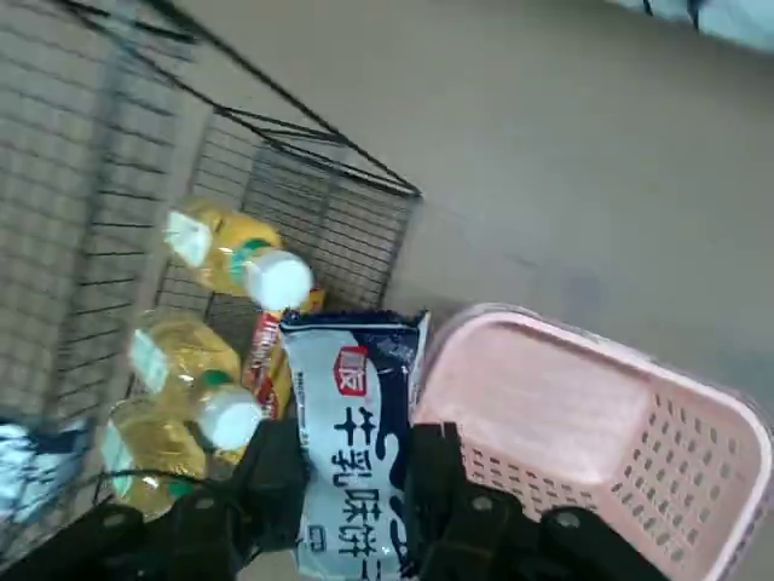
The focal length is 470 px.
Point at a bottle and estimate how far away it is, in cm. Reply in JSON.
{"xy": [237, 259], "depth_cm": 32.2}
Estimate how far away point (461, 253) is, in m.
0.552
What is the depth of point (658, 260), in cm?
53.0
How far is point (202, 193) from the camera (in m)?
0.576
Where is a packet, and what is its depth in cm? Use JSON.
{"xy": [356, 362], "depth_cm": 11.6}
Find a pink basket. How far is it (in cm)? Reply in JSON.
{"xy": [569, 416], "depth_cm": 55.0}
